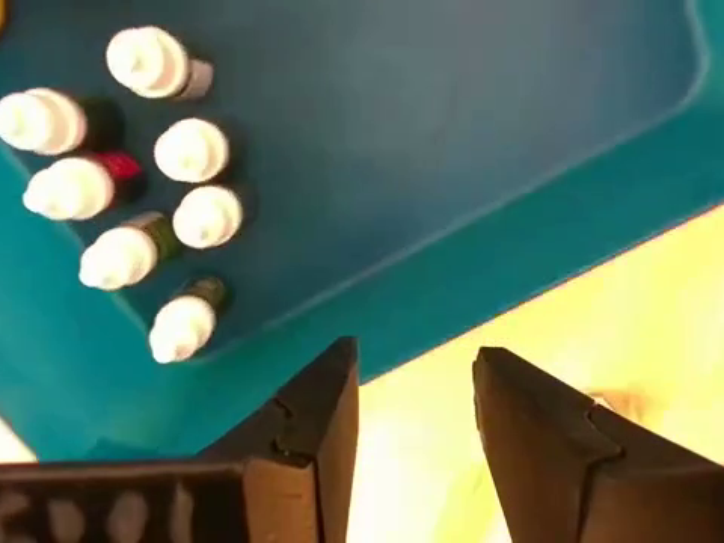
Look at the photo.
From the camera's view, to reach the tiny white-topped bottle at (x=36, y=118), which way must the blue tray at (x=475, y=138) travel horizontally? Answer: left
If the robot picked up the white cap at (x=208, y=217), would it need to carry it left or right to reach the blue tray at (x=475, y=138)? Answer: right
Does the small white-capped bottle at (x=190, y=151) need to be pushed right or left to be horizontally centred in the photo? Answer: right
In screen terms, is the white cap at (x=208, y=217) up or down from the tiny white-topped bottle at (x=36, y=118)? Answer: down
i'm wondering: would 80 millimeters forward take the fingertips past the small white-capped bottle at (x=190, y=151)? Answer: yes
